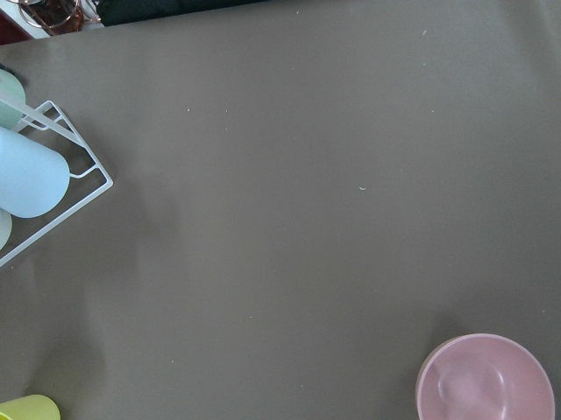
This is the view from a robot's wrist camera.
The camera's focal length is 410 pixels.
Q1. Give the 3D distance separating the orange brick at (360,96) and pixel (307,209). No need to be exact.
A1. orange brick not visible

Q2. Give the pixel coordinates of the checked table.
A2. not in view

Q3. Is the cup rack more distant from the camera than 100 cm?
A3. no

